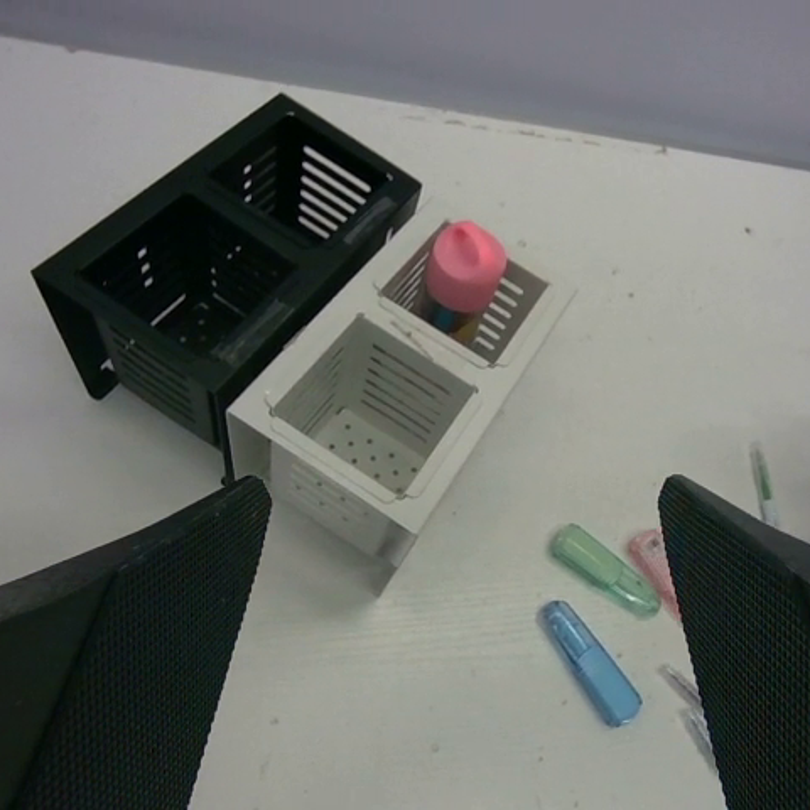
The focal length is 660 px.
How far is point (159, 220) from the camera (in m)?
0.34
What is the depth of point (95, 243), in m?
0.32
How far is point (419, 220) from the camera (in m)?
0.39
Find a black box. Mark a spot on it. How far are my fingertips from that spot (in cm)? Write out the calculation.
Where the fingertips would meet: pixel (455, 518), depth ≈ 14.8 cm
Black box: pixel (183, 294), depth ≈ 41.0 cm
Ahead = object depth - fingertip depth = 41.0 - 14.8 = 26.2 cm
Right of the fingertips ≈ -18.5 cm
Down from the fingertips ≈ -9.7 cm
Distance = √(ahead² + right² + down²) = √(26.2² + (-18.5)² + (-9.7)²) = 33.5 cm
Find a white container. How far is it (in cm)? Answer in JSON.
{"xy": [363, 421], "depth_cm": 43.2}
